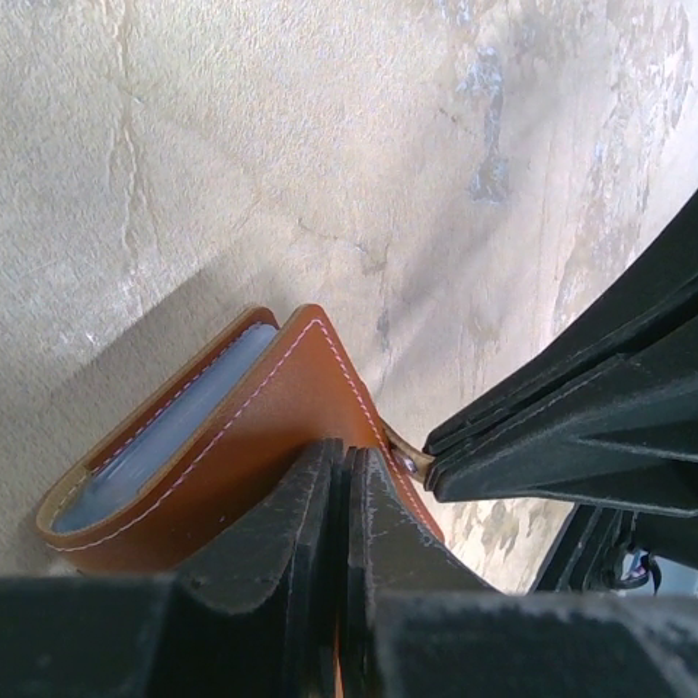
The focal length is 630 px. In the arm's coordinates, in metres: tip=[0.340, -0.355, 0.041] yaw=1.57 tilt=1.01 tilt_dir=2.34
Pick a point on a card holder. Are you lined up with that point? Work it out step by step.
Card holder: at (266, 396)
Where the gripper would land if lowered vertically: (254, 426)
Error right in the picture ≈ -0.017 m
Error up in the picture ≈ 0.018 m
Picture right, in the arm's axes = (cos(yaw), sin(yaw)) = (cos(1.57), sin(1.57)) = (0.001, 1.000)
Picture up, in the arm's axes = (-sin(yaw), cos(yaw)) = (-1.000, 0.001)
Move = error right × picture right + error up × picture up = -0.017 × (0.001, 1.000) + 0.018 × (-1.000, 0.001) = (-0.018, -0.017) m
Goal = tip + move = (0.340, -0.355) + (-0.018, -0.017) = (0.322, -0.372) m
Length of the move = √((-0.018)² + (-0.017)²) = 0.025 m
Lined up (within 0.02 m)? 0.025 ≥ 0.02, so no
